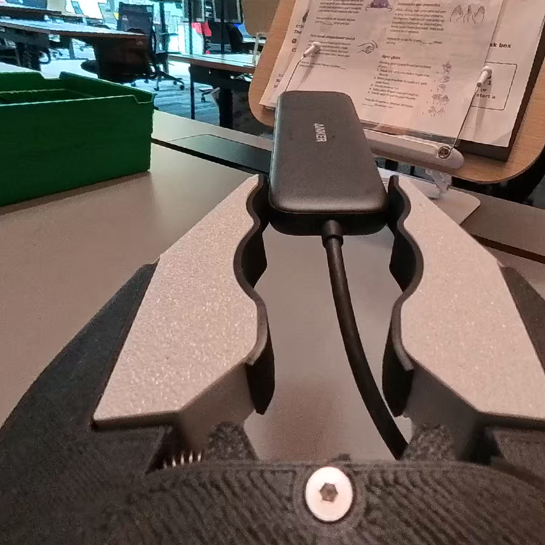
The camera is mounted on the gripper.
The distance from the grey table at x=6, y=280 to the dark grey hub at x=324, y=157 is 29.2 cm.
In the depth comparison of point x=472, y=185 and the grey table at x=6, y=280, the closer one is the grey table at x=6, y=280.
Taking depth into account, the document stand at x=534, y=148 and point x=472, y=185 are 194.9 cm apart.
